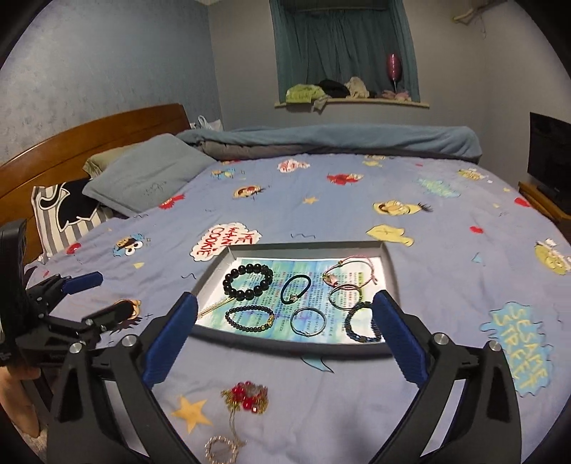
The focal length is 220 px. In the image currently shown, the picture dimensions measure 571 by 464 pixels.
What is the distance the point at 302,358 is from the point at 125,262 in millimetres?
492

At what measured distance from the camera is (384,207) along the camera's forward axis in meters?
0.518

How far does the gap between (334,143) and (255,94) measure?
153.1 cm

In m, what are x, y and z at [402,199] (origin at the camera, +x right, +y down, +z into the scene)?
(0.332, -0.095, 0.543)

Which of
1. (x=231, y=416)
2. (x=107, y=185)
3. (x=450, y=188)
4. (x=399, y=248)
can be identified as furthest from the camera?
(x=107, y=185)

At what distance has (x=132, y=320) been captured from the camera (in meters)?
0.301

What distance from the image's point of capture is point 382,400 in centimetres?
15.7

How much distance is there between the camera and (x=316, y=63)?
6.918 feet

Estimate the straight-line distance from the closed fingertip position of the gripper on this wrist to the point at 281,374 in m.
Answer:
0.149

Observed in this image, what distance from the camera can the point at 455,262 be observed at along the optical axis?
0.988ft

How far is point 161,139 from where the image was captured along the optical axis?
1.079 meters

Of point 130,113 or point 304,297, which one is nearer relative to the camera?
point 304,297

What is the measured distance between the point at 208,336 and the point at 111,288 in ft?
1.013

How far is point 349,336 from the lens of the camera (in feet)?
0.794

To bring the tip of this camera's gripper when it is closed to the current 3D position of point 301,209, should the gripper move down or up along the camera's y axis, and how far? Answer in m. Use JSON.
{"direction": "up", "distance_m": 0.100}

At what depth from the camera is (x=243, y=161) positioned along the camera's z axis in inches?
45.76

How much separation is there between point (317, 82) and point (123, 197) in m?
2.514

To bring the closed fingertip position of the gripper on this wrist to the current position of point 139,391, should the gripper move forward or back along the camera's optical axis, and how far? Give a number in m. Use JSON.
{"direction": "back", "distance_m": 0.089}

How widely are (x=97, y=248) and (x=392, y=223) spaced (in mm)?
865

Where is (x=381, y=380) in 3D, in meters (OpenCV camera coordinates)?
(0.106, 0.157, 0.179)

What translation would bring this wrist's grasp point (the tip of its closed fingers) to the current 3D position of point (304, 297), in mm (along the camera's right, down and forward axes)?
(31, 59, 187)

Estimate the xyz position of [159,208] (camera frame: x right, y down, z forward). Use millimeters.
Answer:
(-447, -91, 703)

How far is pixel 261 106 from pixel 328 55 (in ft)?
3.788

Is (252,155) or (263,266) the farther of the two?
(252,155)

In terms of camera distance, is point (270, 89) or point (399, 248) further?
point (270, 89)

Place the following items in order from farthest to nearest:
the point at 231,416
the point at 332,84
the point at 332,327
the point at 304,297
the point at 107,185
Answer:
the point at 332,84 > the point at 107,185 > the point at 304,297 > the point at 332,327 > the point at 231,416

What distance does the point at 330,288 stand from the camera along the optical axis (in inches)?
12.63
